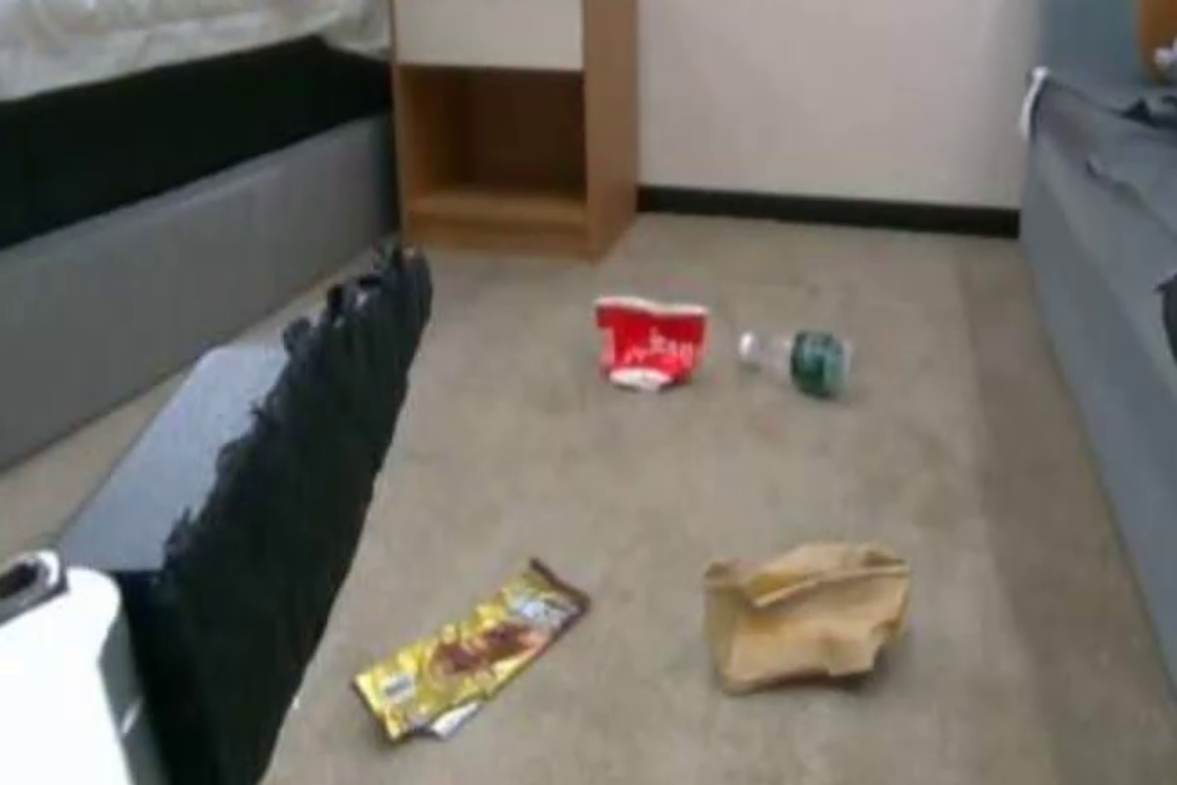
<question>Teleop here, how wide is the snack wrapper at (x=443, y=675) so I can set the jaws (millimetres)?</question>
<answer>About 67 millimetres across.</answer>
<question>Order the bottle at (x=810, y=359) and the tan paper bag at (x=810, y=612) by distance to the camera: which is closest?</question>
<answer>The tan paper bag is closer to the camera.</answer>
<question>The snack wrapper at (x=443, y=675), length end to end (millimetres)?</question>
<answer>I'd guess 201 millimetres.</answer>
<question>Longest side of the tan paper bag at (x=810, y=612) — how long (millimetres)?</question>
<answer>Probably 175 millimetres.</answer>
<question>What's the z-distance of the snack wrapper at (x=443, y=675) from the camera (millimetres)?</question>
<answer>That's 735 millimetres.</answer>
